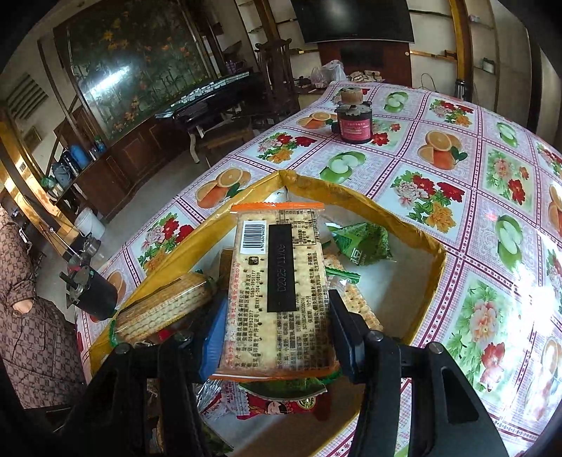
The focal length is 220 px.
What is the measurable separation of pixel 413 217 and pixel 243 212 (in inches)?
6.87

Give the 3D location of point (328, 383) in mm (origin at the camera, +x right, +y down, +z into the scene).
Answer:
(34, 101, 123)

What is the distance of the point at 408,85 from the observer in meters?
1.471

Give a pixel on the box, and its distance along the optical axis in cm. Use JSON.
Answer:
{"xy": [432, 246], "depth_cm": 13.5}

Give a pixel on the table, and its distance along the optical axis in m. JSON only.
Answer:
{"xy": [439, 148], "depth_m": 0.241}

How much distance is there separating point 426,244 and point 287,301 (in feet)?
0.390

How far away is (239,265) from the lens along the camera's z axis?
11.8 cm

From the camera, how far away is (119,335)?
0.116 metres

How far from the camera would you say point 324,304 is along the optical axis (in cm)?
10.3

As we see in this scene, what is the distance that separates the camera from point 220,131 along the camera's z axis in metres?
1.349

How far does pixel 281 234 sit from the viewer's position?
0.426 feet

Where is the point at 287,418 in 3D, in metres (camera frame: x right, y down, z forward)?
(0.006, 0.127, 0.113)

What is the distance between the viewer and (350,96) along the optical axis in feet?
0.820

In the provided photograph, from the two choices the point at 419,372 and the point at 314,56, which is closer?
the point at 419,372

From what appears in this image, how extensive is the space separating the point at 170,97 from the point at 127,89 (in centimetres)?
64.2

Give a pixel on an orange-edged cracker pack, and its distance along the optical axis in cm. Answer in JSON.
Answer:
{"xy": [278, 292], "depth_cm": 10.8}

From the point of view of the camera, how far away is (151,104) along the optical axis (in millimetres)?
2032

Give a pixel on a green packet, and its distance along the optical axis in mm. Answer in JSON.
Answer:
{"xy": [362, 246], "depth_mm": 169}

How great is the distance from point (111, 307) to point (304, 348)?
0.260 m

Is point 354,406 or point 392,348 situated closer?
point 392,348

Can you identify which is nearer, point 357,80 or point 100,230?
point 357,80
